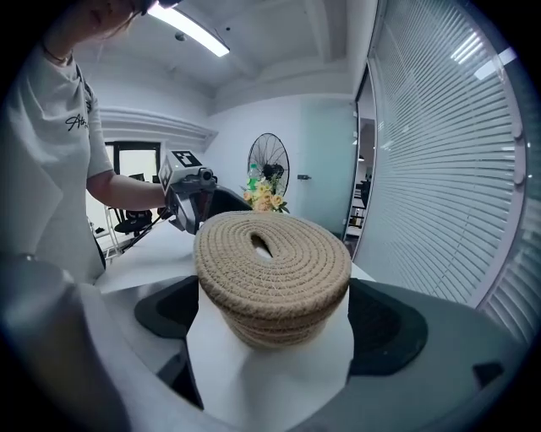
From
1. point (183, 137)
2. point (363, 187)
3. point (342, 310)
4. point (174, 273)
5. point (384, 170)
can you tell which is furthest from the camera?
point (183, 137)

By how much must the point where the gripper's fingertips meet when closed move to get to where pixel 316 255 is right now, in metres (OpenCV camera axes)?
(0.050, -0.016, 0.011)

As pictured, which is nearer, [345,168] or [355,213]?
[345,168]

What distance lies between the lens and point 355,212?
1920 mm

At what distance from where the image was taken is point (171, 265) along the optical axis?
0.231 metres

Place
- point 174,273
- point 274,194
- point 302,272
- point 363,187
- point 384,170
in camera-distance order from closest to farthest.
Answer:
1. point 302,272
2. point 174,273
3. point 274,194
4. point 384,170
5. point 363,187

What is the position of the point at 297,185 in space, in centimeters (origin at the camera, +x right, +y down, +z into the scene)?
(42.1, -53.7, 205.6)

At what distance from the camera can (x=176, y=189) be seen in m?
0.188

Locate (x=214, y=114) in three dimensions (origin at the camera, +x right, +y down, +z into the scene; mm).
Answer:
(-1288, -2328, 2270)

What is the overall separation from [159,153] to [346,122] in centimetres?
338.1

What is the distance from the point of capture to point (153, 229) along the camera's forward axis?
400mm

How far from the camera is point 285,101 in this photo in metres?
1.710

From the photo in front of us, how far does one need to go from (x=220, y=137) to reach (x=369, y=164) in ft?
9.240

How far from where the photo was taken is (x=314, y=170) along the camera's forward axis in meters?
1.888

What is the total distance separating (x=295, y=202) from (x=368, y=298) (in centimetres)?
213.6

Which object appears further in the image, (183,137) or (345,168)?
(183,137)

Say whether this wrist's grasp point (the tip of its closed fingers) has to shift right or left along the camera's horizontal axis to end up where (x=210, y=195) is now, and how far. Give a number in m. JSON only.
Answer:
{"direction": "left", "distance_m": 0.124}

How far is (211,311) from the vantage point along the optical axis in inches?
5.93

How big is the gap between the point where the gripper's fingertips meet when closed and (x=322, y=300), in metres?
0.052

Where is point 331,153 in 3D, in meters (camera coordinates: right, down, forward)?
(0.908, -0.965, 1.715)

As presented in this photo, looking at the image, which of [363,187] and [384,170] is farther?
[363,187]

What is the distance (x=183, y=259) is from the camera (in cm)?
25.7

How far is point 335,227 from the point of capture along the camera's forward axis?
2.032m

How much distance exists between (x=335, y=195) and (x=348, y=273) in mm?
2052

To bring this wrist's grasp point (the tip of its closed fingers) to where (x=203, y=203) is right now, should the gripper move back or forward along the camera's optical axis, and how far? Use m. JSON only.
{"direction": "forward", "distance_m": 0.150}

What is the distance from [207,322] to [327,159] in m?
2.148

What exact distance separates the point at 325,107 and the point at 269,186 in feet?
6.835
